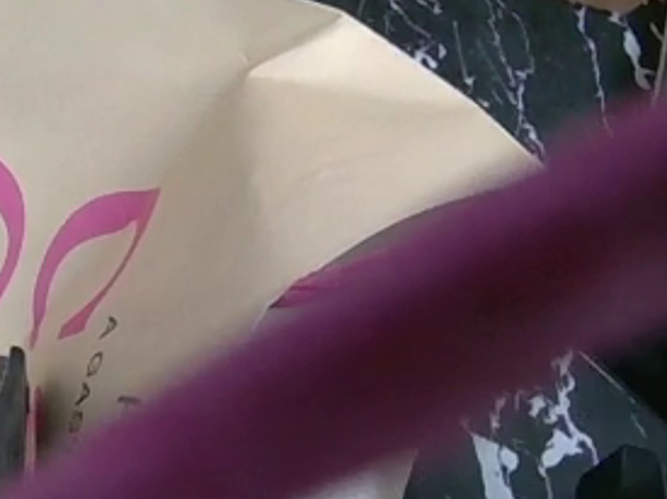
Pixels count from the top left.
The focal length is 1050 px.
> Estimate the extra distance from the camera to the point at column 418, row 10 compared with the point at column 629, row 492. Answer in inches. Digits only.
7.1
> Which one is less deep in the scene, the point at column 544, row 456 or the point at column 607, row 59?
point at column 544, row 456
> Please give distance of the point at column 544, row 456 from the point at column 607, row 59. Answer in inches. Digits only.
7.3
